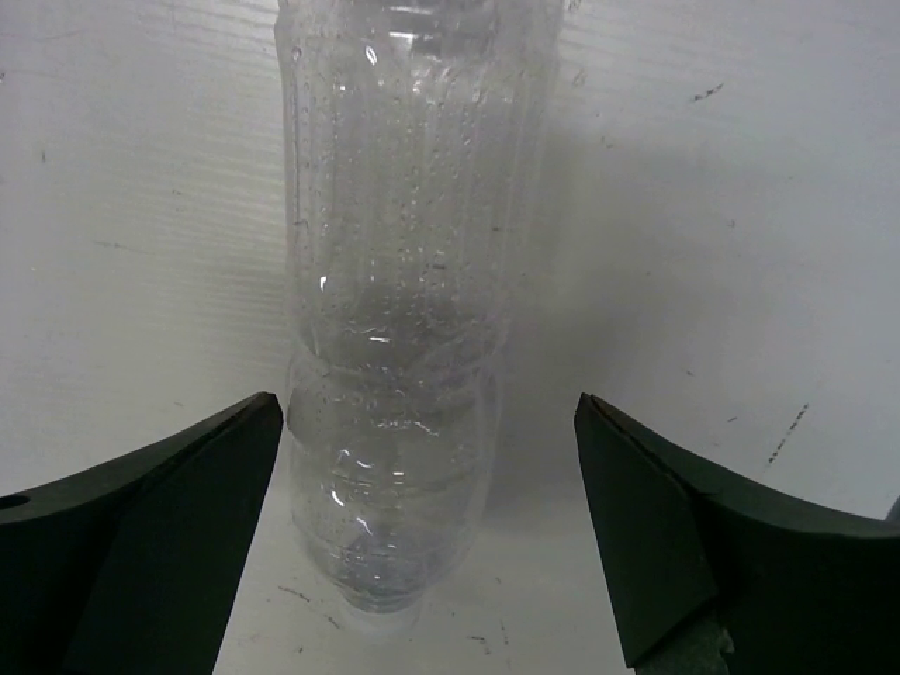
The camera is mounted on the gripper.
### Would the gripper still be short of the bottle after advancing 20 centimeters in the direction it points? (yes/no)
No.

### Is the bottle left or right of the gripper, and by how much? (Unit: centimetres) Number only. Positive means right.
-0.4

